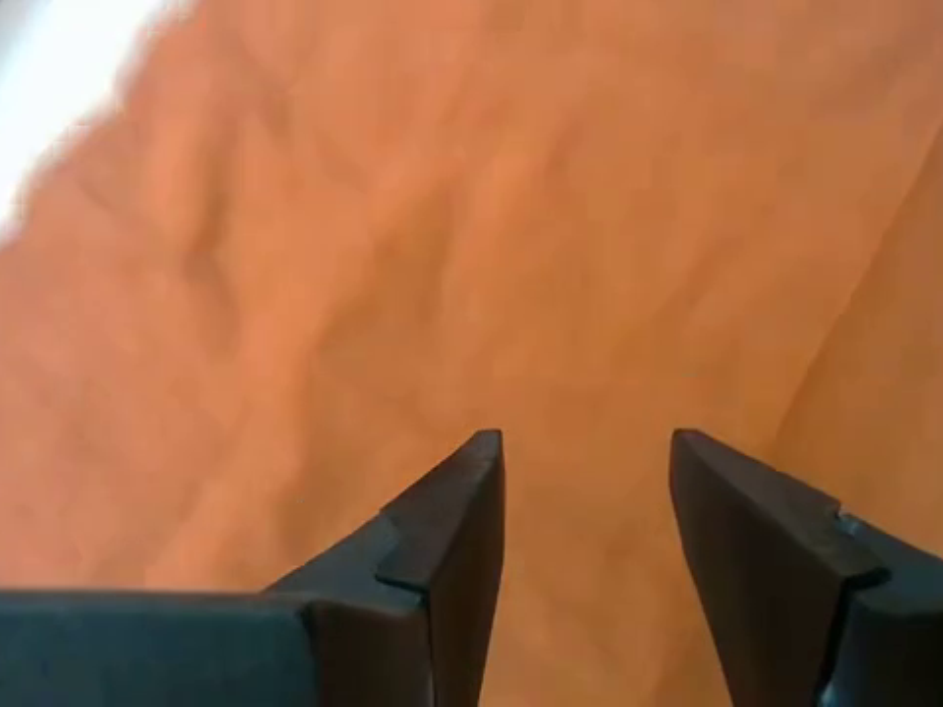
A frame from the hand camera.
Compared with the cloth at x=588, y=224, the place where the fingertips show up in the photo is lower.
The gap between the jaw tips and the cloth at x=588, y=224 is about 7 centimetres.
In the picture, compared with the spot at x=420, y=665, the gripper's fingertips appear higher.
